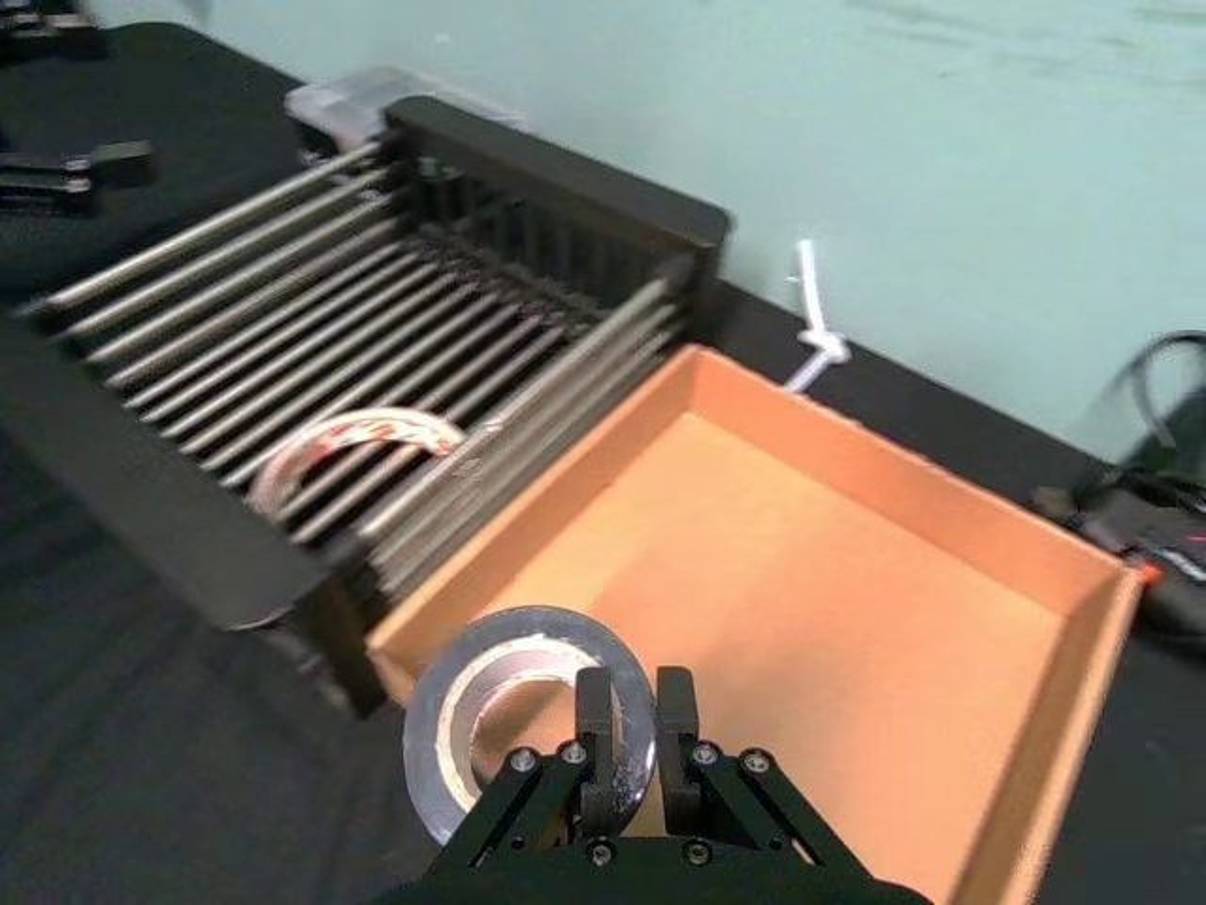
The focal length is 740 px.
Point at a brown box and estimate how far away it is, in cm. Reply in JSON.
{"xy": [886, 626], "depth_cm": 29.8}
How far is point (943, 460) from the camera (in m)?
0.358
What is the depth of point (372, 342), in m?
0.400
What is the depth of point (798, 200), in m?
0.398
